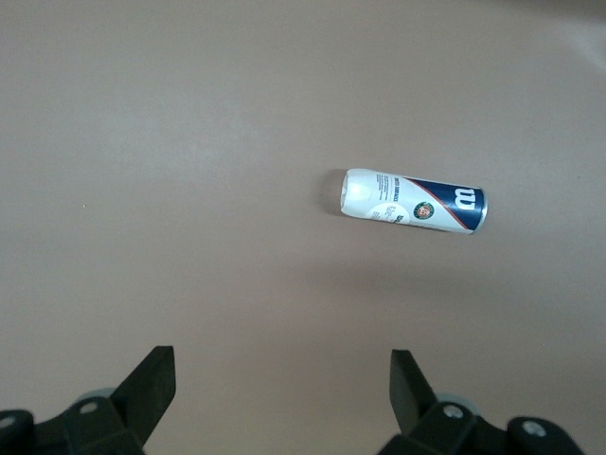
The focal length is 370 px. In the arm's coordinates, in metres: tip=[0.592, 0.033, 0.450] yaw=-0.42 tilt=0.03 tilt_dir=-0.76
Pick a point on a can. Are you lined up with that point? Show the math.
Can: pixel (373, 194)
Spot straight below the gripper: (292, 242)
Gap right in the image ≈ 0.121 m
Gap up in the image ≈ 0.078 m
Image right, in the arm's axes = (cos(yaw), sin(yaw)) = (cos(-0.42), sin(-0.42)) = (0.913, -0.408)
Image up, in the arm's axes = (-sin(yaw), cos(yaw)) = (0.408, 0.913)
Move = gap right × image right + gap up × image up = 0.121 × (0.913, -0.408) + 0.078 × (0.408, 0.913) = (0.142, 0.022) m
Target = tip + move = (0.592, 0.033) + (0.142, 0.022) = (0.734, 0.055) m
Distance to move = √(0.142² + 0.022²) = 0.144 m
Lined up (within 0.02 m)? 0.144 ≥ 0.02, so no
